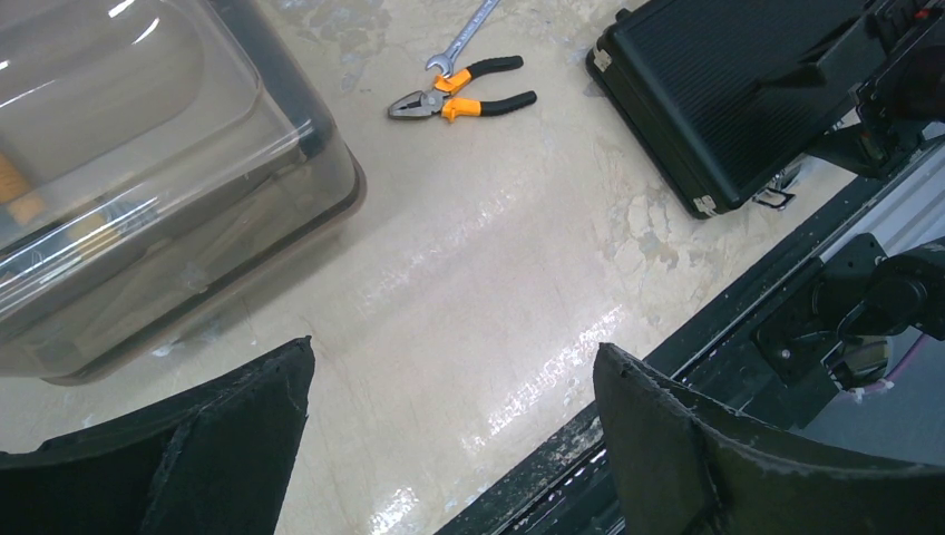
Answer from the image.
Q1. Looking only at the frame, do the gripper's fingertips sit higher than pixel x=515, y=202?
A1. No

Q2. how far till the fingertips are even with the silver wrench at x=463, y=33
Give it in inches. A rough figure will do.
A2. About 16 in

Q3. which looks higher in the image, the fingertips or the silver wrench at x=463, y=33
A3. The silver wrench at x=463, y=33

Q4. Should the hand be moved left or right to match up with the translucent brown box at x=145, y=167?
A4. Left

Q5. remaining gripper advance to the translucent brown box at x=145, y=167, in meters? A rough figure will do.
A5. About 0.08 m

